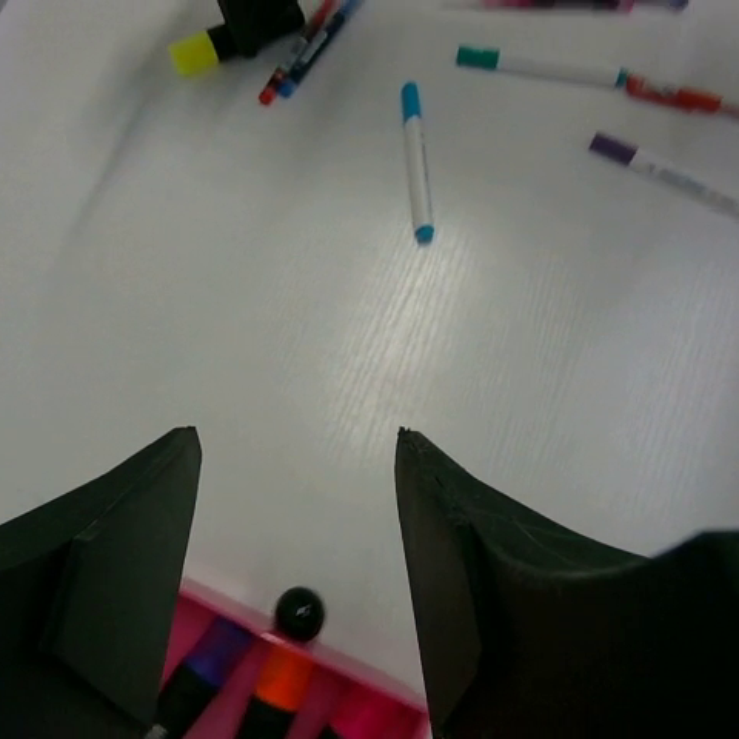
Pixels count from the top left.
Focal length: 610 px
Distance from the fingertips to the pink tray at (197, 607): 25.8 centimeters.
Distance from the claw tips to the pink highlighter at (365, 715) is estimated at 25.5 centimeters.
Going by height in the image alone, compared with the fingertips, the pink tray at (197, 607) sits lower.
